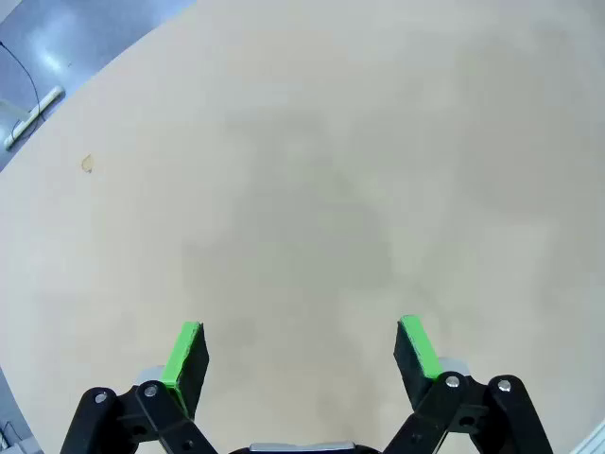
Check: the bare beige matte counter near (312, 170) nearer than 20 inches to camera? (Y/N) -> Y
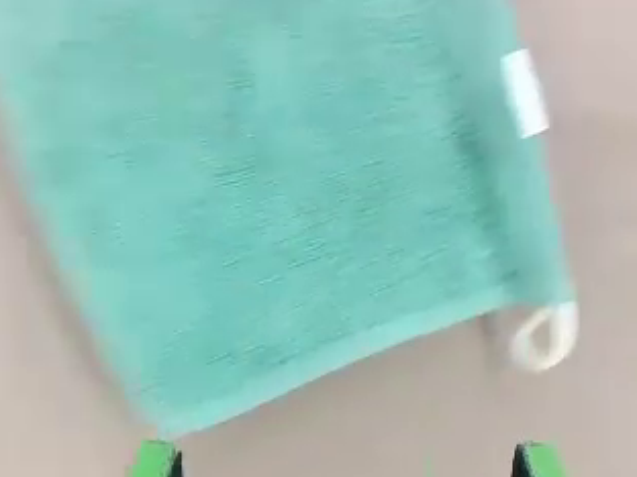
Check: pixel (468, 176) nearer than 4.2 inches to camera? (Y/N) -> N
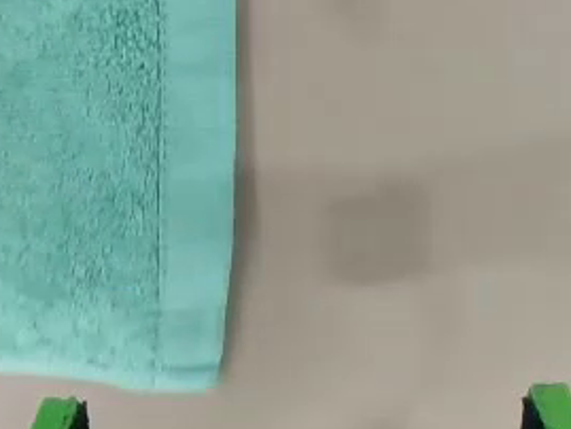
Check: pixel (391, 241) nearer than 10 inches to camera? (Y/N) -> Y
